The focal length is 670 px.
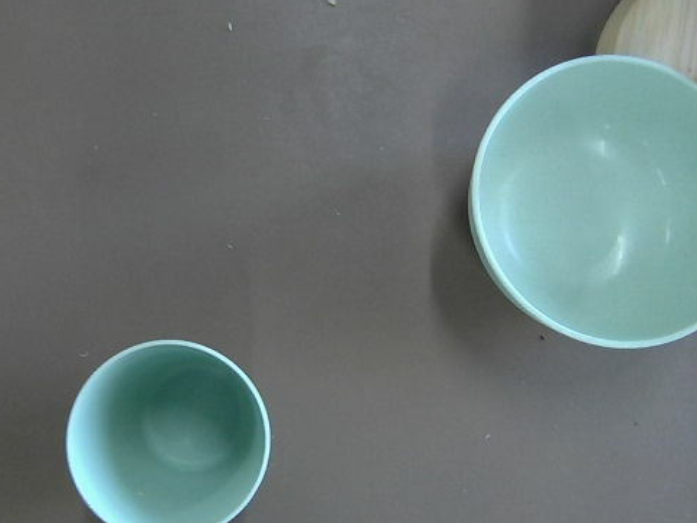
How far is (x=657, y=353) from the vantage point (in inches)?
14.18

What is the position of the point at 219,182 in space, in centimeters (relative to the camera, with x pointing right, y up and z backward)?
(-6.8, 4.2, -34.7)

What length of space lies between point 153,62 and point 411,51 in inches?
5.47

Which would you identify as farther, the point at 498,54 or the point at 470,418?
the point at 498,54

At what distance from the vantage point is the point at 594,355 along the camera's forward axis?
0.357m

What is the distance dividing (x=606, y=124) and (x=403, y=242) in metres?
0.117

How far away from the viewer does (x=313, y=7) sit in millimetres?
363

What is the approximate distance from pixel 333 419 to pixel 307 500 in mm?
42

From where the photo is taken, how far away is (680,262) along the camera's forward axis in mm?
334

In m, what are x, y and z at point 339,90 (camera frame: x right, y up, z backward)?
(-0.005, 0.092, -0.360)

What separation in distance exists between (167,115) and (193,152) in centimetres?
2.4

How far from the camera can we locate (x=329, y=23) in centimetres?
36.3

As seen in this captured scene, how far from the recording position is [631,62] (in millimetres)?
313

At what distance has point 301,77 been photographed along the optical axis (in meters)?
0.358

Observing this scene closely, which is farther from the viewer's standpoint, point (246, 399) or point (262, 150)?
point (262, 150)

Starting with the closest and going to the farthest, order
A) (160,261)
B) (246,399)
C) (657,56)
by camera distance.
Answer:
(246,399) → (160,261) → (657,56)

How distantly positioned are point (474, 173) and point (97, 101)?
199 millimetres

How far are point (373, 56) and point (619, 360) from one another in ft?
0.681

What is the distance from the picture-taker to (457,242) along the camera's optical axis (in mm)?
356

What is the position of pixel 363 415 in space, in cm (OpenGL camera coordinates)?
(0.8, -7.9, -34.1)

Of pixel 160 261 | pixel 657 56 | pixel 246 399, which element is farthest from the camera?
pixel 657 56

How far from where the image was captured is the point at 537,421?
0.349 meters

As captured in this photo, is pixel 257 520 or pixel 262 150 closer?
pixel 257 520
